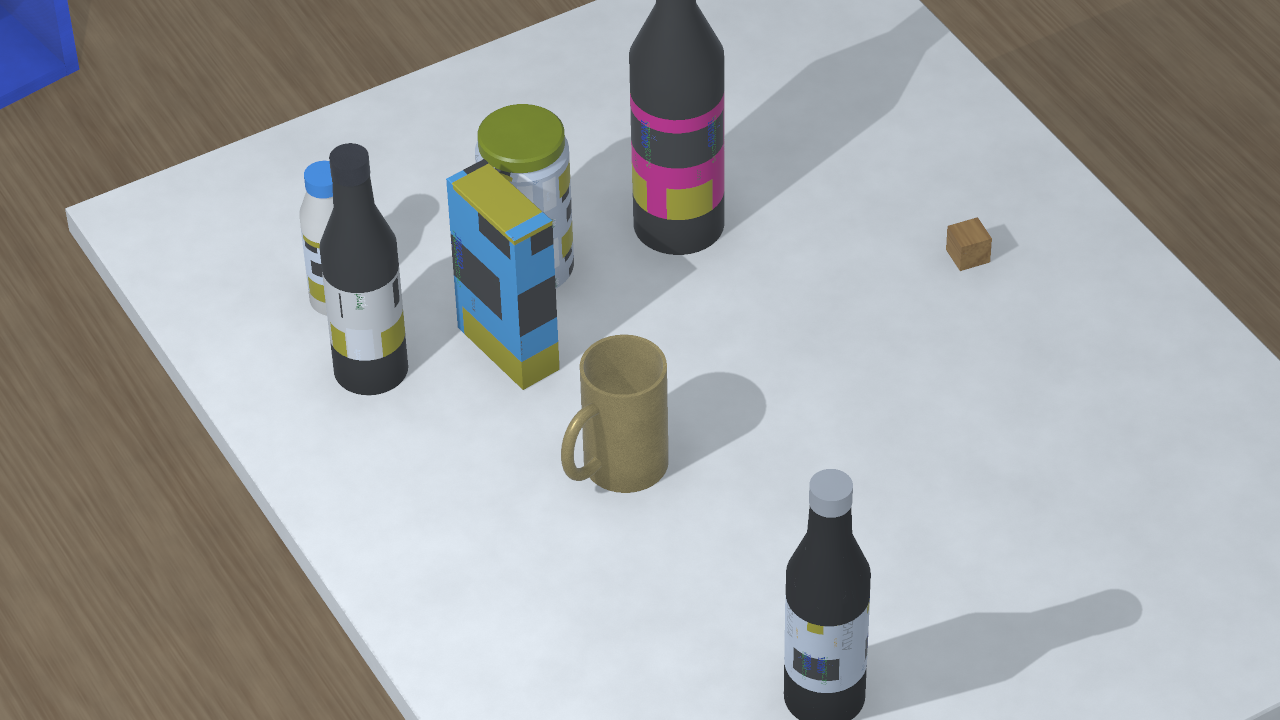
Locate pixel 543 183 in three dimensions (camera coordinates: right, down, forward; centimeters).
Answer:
(-7.6, -14.0, 280.1)

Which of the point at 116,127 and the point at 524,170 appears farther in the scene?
the point at 116,127

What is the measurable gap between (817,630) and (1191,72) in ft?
5.924

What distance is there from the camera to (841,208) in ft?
9.710

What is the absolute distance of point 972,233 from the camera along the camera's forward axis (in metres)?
2.897

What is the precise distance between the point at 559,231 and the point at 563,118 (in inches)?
8.62

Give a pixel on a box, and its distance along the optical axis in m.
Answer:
[504, 273], 2.743 m

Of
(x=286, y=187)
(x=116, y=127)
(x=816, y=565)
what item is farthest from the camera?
(x=116, y=127)

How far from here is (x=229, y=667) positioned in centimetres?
355.2

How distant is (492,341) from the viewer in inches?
111.19

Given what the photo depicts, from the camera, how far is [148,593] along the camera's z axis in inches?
142.56

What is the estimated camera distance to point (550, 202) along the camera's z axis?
2.820 metres

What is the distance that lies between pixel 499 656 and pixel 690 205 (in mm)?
453

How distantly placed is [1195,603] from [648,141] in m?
0.576

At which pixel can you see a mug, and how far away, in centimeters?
(620,416), 268.0 centimeters

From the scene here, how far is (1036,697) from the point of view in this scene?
2.596 m

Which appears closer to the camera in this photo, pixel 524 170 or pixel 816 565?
pixel 816 565

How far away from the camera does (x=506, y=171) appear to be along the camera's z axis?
279.3 centimetres

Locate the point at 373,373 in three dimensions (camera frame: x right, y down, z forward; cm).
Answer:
(-21.1, 1.1, 280.2)
